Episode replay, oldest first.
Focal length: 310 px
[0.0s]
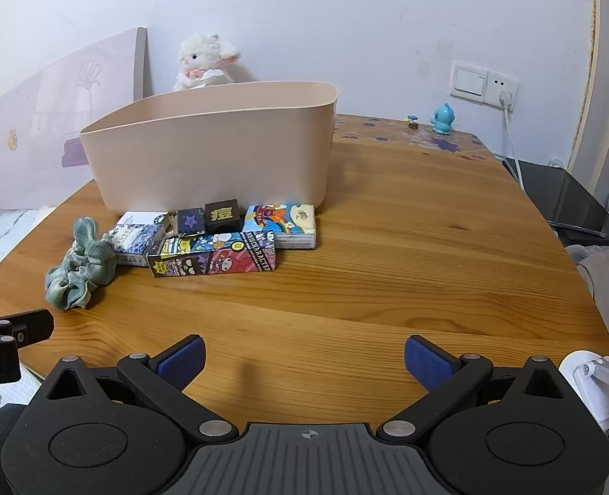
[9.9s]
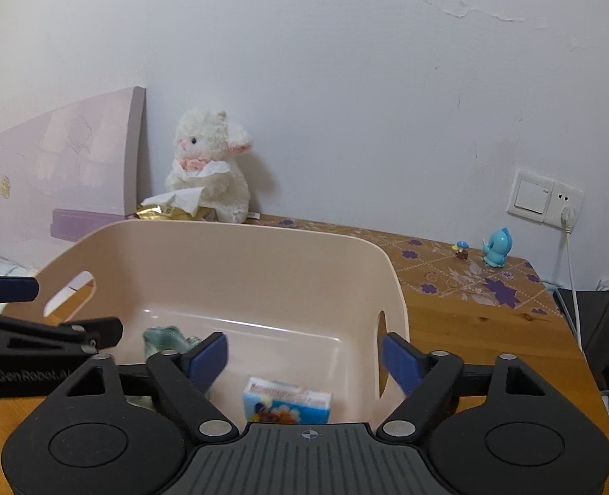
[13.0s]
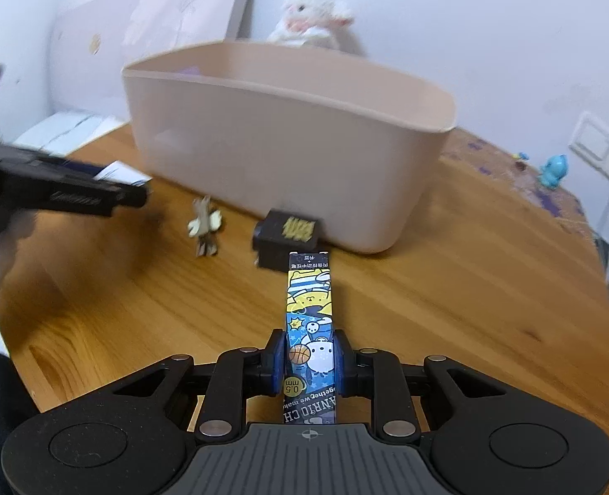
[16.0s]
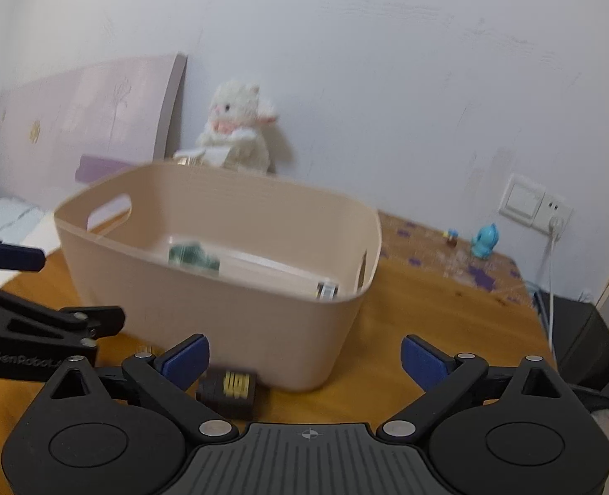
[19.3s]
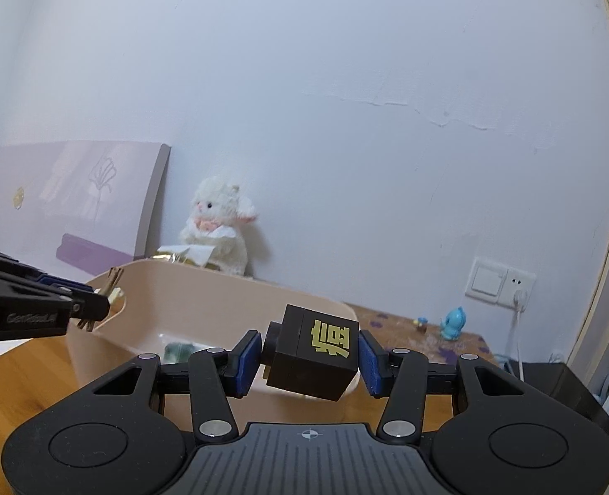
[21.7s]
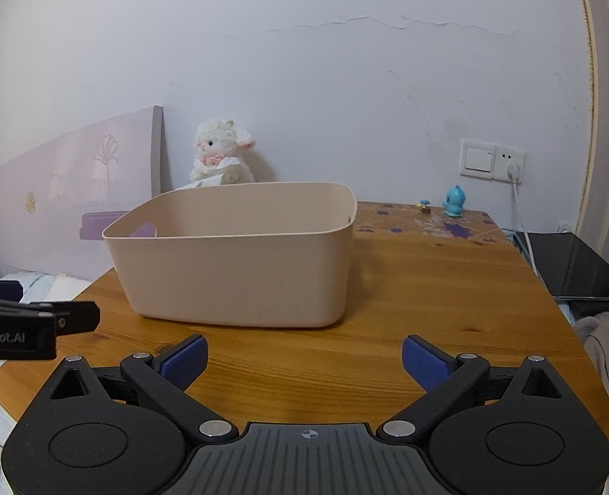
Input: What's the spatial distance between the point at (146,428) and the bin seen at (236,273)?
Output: 23.8 cm.
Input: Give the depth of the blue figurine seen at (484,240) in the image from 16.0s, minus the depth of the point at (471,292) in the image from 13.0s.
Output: 29.6 cm.
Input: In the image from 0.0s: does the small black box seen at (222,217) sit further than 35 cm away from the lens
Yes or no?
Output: No.
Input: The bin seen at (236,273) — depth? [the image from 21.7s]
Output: 28.6 cm.
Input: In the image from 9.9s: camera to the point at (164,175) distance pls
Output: 65.3 cm.
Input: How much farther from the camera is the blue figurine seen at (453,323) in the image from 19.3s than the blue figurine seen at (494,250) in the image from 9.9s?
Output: 10.1 cm.
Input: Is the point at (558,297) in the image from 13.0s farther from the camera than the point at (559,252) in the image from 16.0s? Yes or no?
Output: No.
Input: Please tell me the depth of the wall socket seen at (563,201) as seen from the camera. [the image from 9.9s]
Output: 44.4 cm.
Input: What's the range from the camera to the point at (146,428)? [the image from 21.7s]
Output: 5.1 cm.
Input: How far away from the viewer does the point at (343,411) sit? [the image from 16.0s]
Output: 23.5 cm.
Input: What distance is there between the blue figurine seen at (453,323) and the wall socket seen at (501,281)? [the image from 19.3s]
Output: 15.9 cm.
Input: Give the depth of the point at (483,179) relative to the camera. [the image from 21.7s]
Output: 64.9 cm.
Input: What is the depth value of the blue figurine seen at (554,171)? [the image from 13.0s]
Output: 41.9 cm.
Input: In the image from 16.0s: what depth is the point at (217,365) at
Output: 22.9 cm.
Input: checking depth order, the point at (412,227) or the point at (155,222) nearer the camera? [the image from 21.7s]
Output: The point at (155,222).
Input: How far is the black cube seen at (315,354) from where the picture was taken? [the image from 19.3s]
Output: 12.0 cm.
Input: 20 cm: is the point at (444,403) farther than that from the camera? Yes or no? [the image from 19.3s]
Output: Yes.
